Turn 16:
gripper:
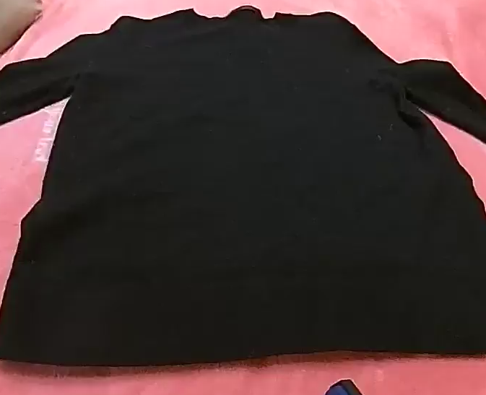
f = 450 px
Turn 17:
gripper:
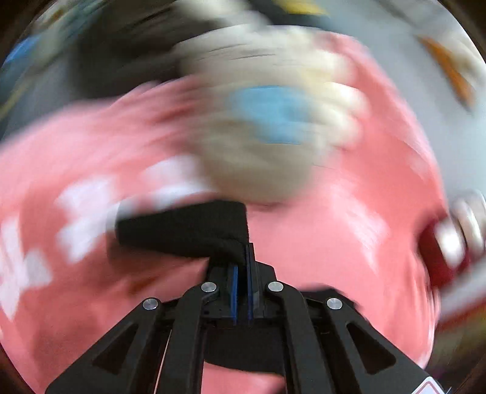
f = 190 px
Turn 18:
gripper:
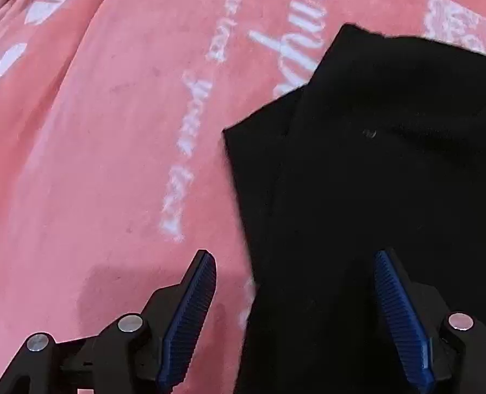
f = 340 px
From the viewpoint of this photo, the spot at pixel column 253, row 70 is 18.0 cm away.
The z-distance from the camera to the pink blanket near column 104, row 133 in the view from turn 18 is 18.8 cm.
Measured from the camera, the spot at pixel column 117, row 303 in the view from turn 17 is 15.1 cm away.
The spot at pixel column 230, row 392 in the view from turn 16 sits 24.3 cm from the camera.
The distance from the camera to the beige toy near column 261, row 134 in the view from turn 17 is 27.4 cm.
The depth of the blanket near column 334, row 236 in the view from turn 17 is 43.9 cm.
